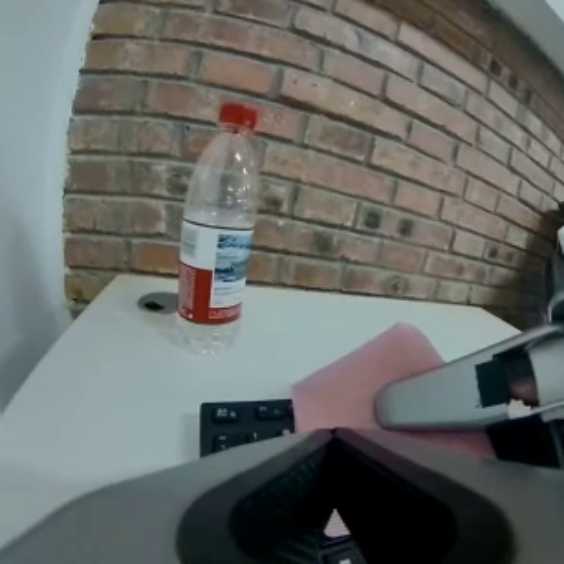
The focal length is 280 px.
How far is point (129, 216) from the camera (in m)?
0.36
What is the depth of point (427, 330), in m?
0.45
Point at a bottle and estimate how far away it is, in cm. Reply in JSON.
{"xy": [222, 189], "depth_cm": 21.2}
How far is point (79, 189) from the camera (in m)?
0.32
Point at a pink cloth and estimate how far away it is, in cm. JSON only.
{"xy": [337, 394], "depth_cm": 17.0}
